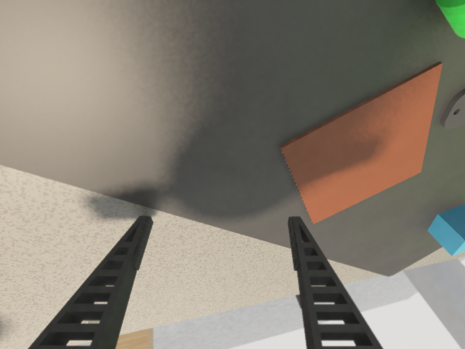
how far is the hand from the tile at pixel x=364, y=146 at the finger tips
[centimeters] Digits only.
9.6
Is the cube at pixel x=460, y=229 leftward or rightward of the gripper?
right
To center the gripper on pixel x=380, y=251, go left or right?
right
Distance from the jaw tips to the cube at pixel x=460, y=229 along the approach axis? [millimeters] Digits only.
50
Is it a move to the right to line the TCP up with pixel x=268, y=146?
yes
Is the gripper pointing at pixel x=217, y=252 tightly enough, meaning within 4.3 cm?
no
